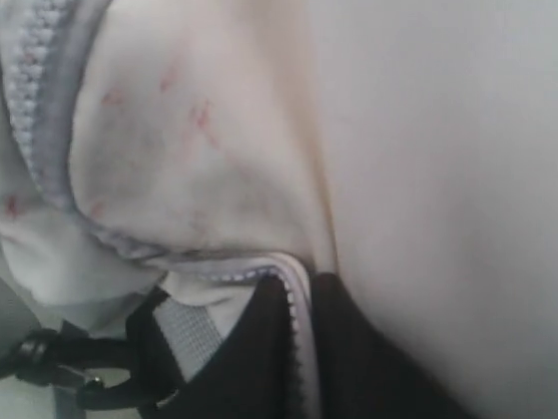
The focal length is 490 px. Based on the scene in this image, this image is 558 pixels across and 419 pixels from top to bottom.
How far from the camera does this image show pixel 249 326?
9.5 centimetres

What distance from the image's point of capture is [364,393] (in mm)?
71

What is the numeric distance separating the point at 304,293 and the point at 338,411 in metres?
0.039

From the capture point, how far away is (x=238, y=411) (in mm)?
68

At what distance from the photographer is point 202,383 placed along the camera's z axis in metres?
0.077

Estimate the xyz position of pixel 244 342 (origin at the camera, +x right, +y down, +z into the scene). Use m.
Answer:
(-0.006, 0.024, 0.089)

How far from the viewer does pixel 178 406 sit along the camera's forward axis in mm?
71

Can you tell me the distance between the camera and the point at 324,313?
0.098 meters

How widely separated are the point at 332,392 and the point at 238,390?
0.014 m

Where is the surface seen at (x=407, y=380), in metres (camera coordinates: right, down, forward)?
(0.019, 0.026, 0.076)

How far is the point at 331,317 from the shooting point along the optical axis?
0.096 metres

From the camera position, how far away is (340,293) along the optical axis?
0.106 metres

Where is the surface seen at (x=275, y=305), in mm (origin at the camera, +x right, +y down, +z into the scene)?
(-1, 20, 102)

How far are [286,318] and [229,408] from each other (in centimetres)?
3.1

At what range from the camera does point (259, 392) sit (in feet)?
0.242
